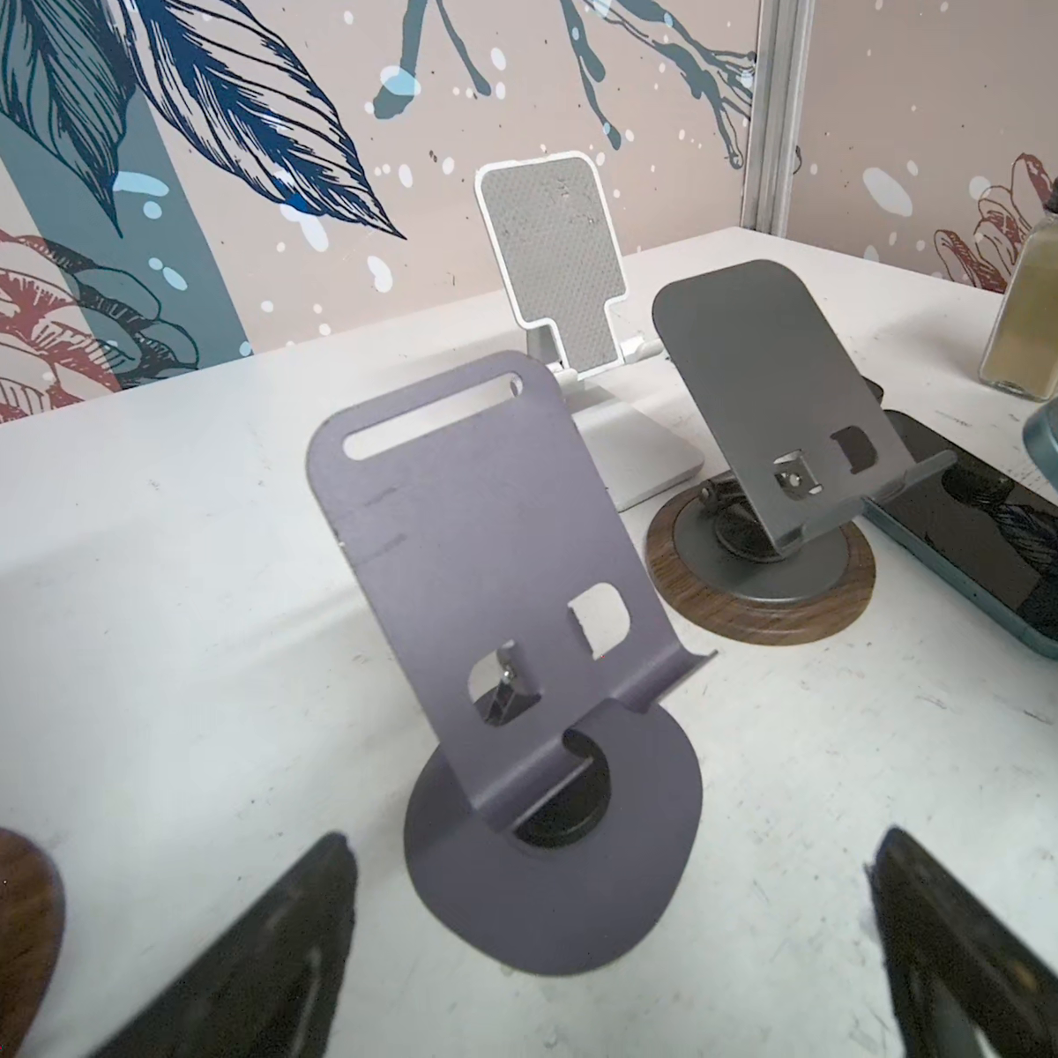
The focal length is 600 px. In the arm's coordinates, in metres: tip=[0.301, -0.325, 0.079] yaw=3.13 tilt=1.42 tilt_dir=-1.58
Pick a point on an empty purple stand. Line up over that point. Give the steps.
Empty purple stand: at (498, 568)
Spot straight below the gripper: (614, 1020)
Error right in the picture ~ -0.024 m
Error up in the picture ~ 0.051 m
Picture right, in the arm's axes = (cos(yaw), sin(yaw)) = (cos(3.13), sin(3.13)) = (-1.000, 0.012)
Picture up, in the arm's axes = (-sin(yaw), cos(yaw)) = (-0.012, -1.000)
Move = error right * picture right + error up * picture up = -0.024 * (-1.000, 0.012) + 0.051 * (-0.012, -1.000) = (0.023, -0.051) m
Goal = tip + move = (0.301, -0.325) + (0.023, -0.051) = (0.324, -0.376) m
Length of the move = sqrt(0.023**2 + (-0.051)**2) = 0.056 m
Already lined up (within 0.02 m)? 0.056 >= 0.02, so no
